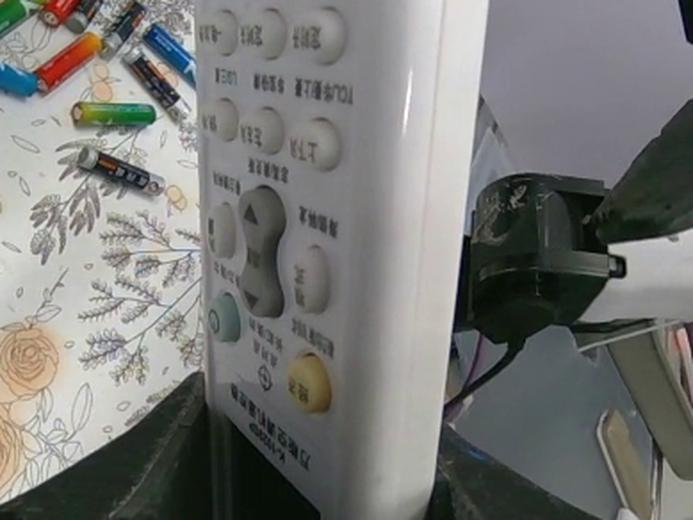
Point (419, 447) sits 8 cm from the camera.
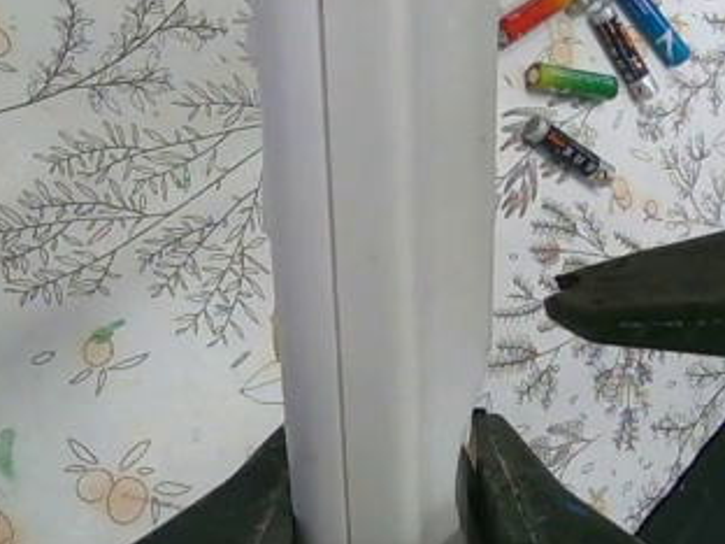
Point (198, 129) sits 28 cm from the camera.
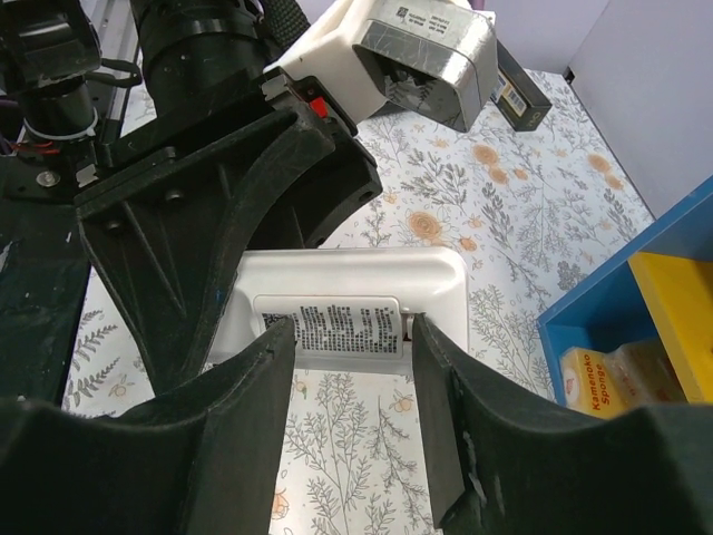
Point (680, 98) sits 62 cm from the camera.
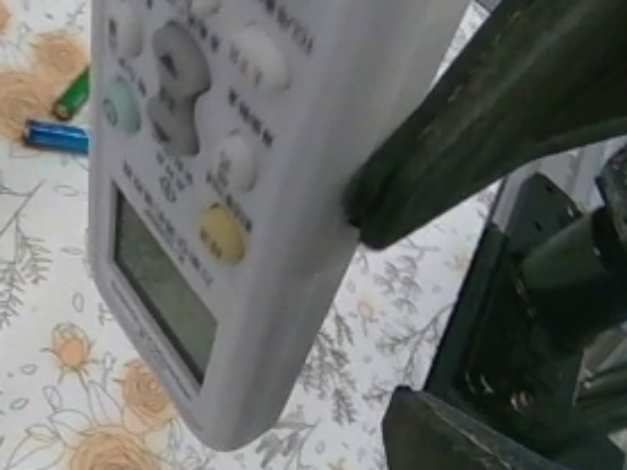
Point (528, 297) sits 53 cm from the camera.
